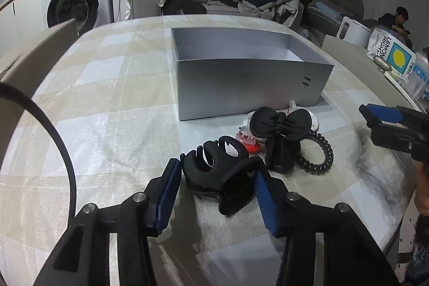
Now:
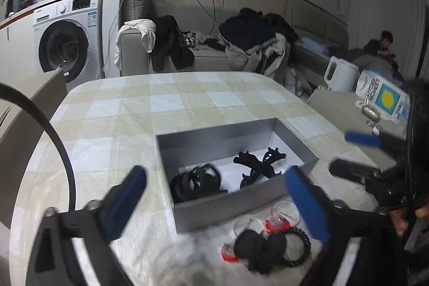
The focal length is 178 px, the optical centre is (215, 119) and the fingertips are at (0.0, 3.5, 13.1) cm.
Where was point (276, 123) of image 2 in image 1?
[291, 39]
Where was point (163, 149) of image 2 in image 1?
[177, 47]
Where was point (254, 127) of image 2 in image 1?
[269, 39]
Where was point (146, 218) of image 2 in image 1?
[151, 111]
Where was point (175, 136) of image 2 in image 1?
[189, 32]
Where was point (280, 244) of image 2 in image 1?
[305, 121]
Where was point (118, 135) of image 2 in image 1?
[131, 53]
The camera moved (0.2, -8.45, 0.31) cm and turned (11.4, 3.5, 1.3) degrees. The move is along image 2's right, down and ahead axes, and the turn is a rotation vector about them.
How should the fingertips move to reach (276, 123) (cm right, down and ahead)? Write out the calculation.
Same point in image 1: (291, 39)
Lens distortion: too large to triangulate
Depth by eye ≈ 26.9 cm
Right of the camera ≈ 9.7 cm
Down from the camera ≈ 0.6 cm
From the fingertips = (right, down, depth) - fingertips = (9.7, 0.6, 26.9) - (0.0, 3.5, 13.1) = (9.7, -2.9, 13.8) cm
Between the fingers? no
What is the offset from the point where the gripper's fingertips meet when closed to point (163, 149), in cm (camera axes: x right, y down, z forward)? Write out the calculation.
Same point in image 1: (177, 47)
Lens distortion: too large to triangulate
Depth by eye ≈ 20.9 cm
Right of the camera ≈ -6.4 cm
Down from the camera ≈ 3.7 cm
From the fingertips = (right, down, depth) - fingertips = (-6.4, 3.7, 20.9) - (0.0, 3.5, 13.1) = (-6.4, 0.2, 7.8) cm
Between the fingers? no
